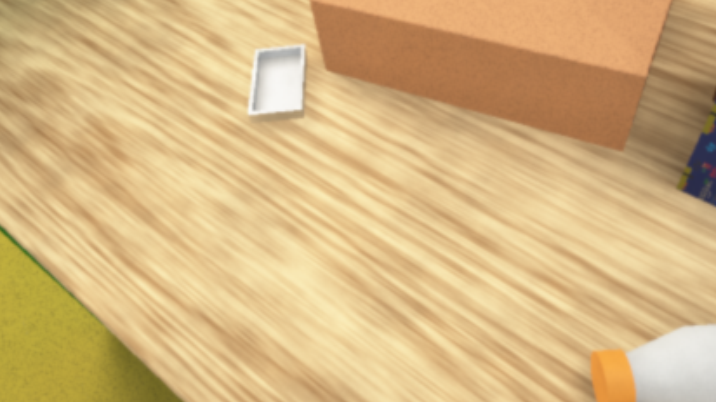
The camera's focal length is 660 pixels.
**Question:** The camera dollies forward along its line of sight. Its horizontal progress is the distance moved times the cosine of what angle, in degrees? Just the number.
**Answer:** 56

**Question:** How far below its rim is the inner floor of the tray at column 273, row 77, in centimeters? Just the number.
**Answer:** 0.8

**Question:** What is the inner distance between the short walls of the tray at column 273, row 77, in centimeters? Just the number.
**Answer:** 6.5

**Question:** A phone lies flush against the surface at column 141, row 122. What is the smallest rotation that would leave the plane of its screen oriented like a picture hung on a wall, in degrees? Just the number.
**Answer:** 90

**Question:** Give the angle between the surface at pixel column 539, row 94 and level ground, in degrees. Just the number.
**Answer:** 90

